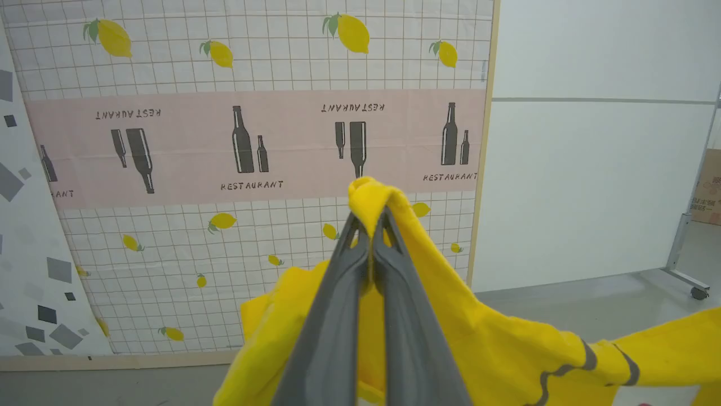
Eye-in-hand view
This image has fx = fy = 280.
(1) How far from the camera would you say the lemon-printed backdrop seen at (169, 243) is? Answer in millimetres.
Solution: About 791mm.
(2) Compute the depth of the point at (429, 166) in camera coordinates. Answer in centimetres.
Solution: 81.6cm from the camera.
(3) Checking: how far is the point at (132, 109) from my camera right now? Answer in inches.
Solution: About 26.4in.
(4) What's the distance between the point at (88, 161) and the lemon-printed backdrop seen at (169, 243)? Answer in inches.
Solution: Somewhere around 11.6in.
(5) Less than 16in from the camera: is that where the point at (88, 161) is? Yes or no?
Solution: No
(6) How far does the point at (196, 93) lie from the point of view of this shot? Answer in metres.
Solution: Its depth is about 0.681m.
